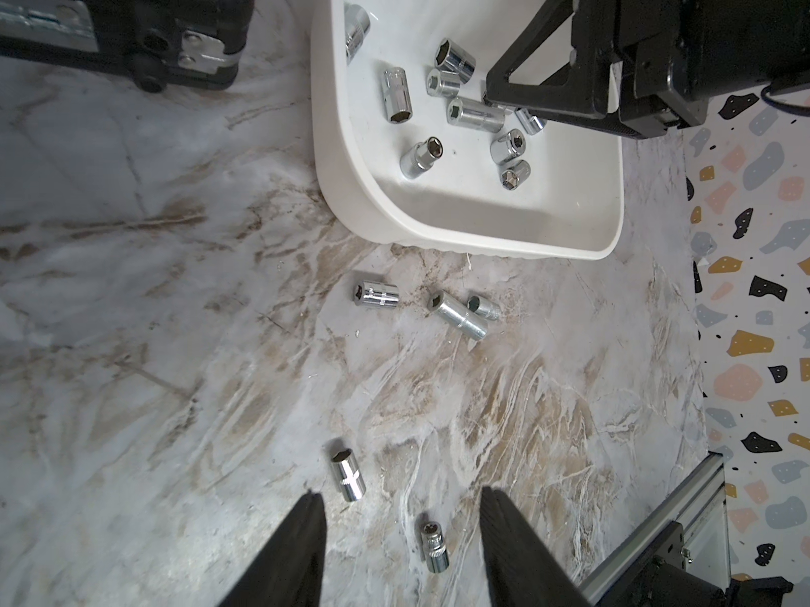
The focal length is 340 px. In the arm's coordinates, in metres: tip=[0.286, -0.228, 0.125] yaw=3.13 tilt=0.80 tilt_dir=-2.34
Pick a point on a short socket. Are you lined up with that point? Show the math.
Short socket: pixel (507, 148)
Spot straight below the gripper: (289, 429)
Offset right in the picture ≈ 0.155 m
Offset up in the picture ≈ 0.185 m
Picture right, in the arm's axes = (cos(yaw), sin(yaw)) = (cos(3.13), sin(3.13)) = (-1.000, 0.012)
Picture up, in the arm's axes = (-sin(yaw), cos(yaw)) = (-0.012, -1.000)
Move = offset right × picture right + offset up × picture up = 0.155 × (-1.000, 0.012) + 0.185 × (-0.012, -1.000) = (-0.157, -0.183) m
New position = tip + move = (0.286, -0.228) + (-0.157, -0.183) = (0.129, -0.411) m
Distance to move = √((-0.157)² + (-0.183)²) = 0.241 m
Lined up (within 0.02 m)? 0.241 ≥ 0.02, so no
